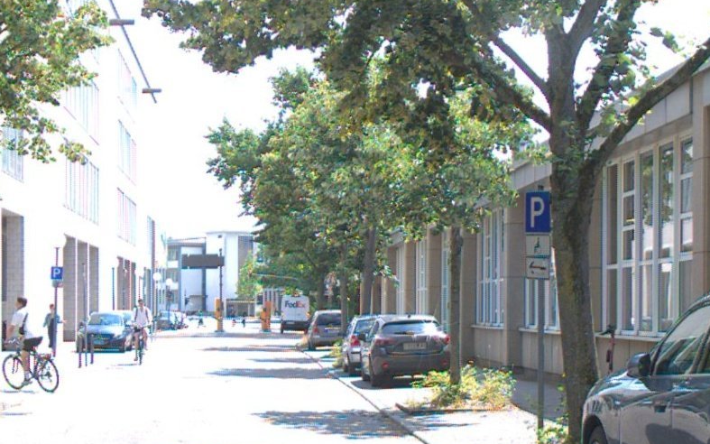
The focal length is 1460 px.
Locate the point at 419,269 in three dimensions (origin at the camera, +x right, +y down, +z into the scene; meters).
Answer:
(2.56, 1.79, 57.86)

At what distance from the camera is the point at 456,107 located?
2187 cm

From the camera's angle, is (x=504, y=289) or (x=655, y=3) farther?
(x=504, y=289)

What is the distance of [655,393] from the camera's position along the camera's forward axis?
9732 mm

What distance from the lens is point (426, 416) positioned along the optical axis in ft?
73.1

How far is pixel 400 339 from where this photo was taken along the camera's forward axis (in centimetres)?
3083

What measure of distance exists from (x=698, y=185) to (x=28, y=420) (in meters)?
10.2

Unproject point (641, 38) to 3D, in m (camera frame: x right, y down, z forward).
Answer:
(2.98, -1.82, 15.45)

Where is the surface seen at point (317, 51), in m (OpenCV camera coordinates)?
(-0.47, -1.98, 17.97)

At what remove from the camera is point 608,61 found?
1483 centimetres

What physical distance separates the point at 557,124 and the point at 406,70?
9.92 feet

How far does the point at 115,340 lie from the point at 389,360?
2489 cm

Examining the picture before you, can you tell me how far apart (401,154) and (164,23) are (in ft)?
30.8

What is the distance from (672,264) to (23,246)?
34.5 meters

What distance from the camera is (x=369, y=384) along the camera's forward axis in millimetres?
31495

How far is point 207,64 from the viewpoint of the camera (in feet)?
59.5

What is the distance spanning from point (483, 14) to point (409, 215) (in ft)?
35.0

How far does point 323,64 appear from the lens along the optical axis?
1933cm

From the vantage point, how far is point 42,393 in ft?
92.8
